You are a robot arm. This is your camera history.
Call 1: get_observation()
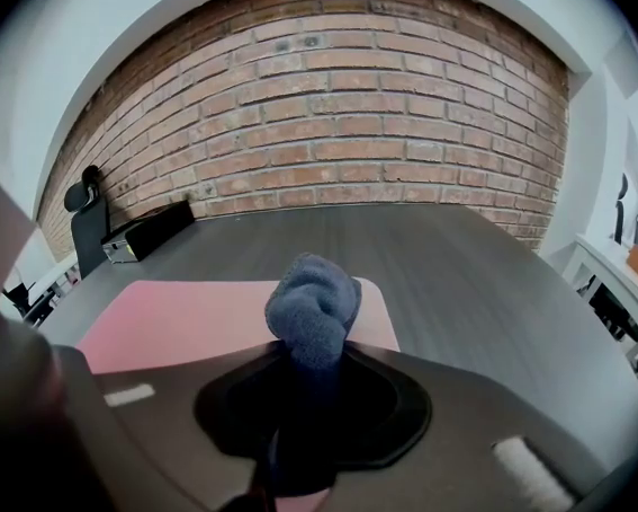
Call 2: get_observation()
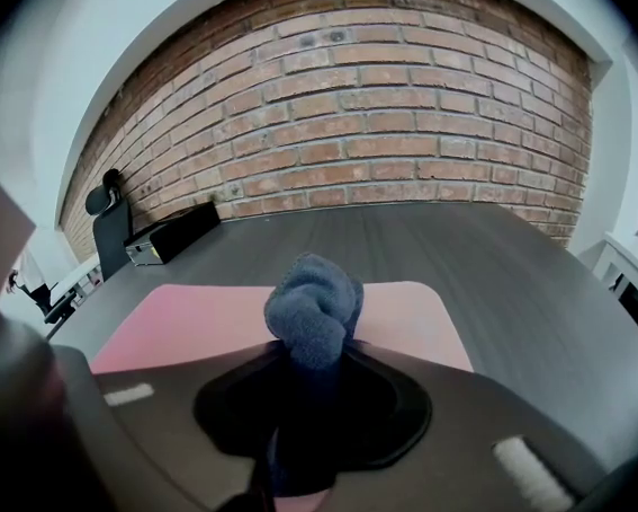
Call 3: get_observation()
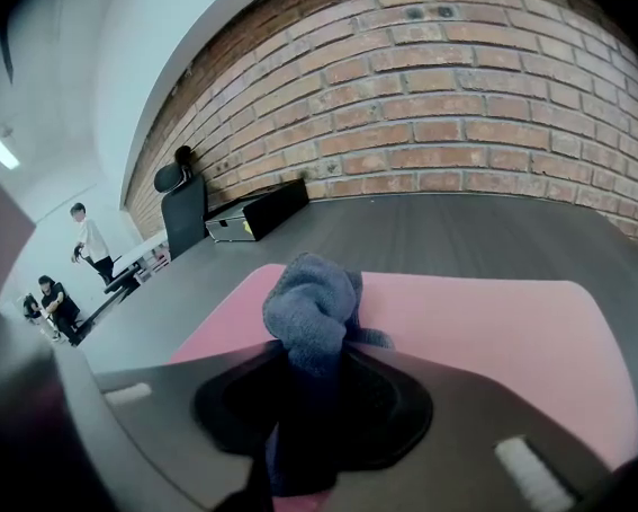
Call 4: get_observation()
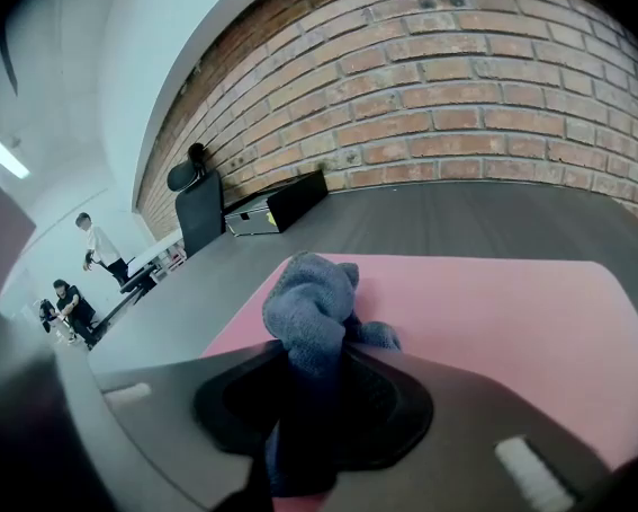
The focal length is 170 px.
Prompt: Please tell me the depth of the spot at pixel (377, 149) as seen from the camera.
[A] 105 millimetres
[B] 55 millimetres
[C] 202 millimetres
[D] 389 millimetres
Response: D

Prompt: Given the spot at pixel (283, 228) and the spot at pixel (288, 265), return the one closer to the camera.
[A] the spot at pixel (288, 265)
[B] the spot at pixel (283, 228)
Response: A

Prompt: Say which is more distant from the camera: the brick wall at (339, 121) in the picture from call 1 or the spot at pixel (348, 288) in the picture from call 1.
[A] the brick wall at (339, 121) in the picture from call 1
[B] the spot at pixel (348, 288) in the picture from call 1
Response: A

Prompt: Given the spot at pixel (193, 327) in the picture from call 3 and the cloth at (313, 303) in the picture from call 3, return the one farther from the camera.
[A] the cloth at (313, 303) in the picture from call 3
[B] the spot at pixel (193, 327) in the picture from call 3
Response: B

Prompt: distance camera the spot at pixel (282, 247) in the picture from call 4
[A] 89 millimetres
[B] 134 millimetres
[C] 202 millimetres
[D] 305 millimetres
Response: D

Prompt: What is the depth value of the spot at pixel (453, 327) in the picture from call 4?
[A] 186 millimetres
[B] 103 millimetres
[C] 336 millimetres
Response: B

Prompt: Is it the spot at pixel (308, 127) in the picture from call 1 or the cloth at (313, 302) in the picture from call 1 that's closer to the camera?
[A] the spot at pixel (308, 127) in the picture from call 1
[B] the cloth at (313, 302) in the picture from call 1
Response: B

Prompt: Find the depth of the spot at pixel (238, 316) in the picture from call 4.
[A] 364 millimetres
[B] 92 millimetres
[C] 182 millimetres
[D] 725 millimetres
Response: C

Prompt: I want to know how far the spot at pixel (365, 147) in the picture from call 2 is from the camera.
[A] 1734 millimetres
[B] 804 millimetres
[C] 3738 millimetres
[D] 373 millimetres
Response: D

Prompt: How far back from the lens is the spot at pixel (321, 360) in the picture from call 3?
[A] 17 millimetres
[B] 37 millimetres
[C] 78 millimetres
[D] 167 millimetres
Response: C

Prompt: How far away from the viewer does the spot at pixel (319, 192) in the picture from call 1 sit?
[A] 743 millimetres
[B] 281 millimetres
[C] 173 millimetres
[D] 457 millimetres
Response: D

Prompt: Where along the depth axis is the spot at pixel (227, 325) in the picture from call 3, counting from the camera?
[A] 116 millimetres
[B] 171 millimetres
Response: B

